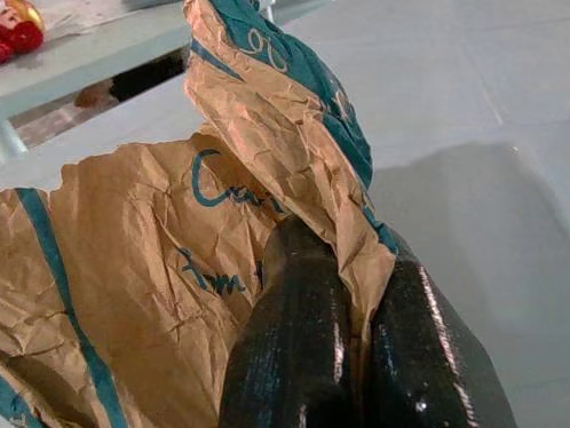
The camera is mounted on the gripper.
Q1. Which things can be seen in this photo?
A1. A crumpled paper bag, a pair of gripper fingers, a pale tiled floor, a light-coloured ledge and a shiny red and gold object are in view.

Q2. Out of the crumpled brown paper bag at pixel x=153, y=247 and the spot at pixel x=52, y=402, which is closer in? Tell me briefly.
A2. The spot at pixel x=52, y=402 is the nearer one.

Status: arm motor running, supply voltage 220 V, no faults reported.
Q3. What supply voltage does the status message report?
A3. The reported supply voltage is 220 V.

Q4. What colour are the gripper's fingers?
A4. The gripper's fingers are black.

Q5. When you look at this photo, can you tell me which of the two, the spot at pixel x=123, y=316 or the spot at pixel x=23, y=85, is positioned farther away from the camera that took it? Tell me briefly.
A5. Probably the spot at pixel x=23, y=85.

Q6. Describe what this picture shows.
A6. A gripper's two fingers hold a crumpled brown paper bag with teal markings above a pale tiled floor, with a light-coloured ledge in the upper left.

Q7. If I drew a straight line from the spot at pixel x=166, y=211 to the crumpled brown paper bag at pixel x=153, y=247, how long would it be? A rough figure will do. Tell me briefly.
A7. I'd say 1 cm.

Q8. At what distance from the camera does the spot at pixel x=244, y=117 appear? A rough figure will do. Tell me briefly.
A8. Roughly 10 cm from the viewpoint.

